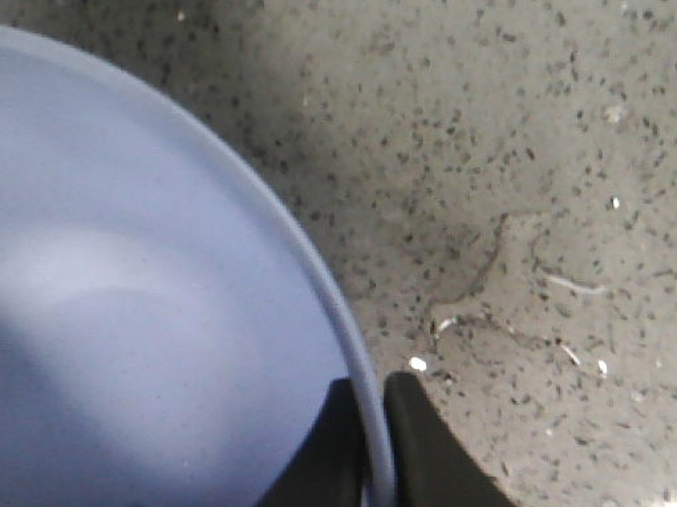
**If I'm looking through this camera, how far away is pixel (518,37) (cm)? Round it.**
It's 16 centimeters away.

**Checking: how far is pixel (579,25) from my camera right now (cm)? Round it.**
Approximately 16 centimeters.

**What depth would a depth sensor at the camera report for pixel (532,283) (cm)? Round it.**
Pixel (532,283) sits about 16 centimeters away.

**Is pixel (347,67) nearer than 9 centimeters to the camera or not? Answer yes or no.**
no

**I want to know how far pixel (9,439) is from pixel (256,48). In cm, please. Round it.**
Around 11 centimeters.

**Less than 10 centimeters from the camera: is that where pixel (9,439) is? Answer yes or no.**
no

